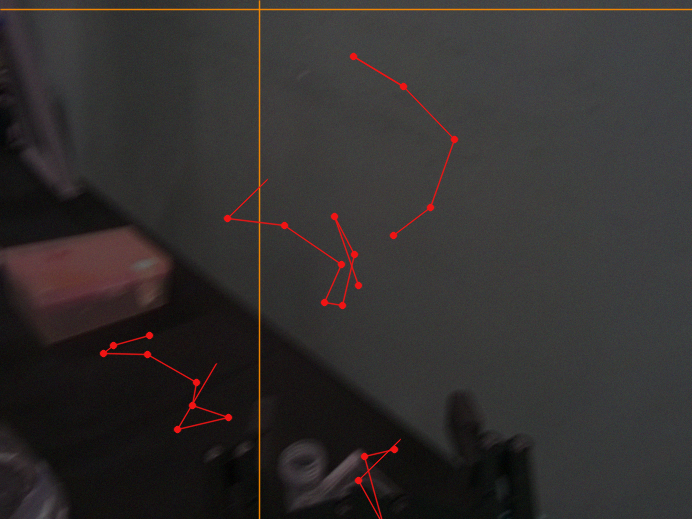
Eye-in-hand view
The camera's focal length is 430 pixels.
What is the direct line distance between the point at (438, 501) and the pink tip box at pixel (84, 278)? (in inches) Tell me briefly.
Roughly 13.4 inches in a straight line.

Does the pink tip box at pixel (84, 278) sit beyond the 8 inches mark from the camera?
Yes.

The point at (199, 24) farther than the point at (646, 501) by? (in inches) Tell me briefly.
12.0 inches, approximately.

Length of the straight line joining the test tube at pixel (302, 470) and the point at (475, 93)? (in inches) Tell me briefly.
About 23.0 inches apart.

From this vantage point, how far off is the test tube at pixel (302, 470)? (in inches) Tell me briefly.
Roughly 7.1 inches.

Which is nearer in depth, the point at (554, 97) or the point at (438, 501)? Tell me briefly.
The point at (438, 501), I think.

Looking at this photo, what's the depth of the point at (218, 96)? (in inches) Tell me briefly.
About 37.4 inches from the camera.

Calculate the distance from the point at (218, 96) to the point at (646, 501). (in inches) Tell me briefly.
42.3 inches or so.

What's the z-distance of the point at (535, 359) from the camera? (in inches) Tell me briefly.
Estimated at 26.2 inches.

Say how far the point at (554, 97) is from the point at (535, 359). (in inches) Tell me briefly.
Roughly 15.2 inches.

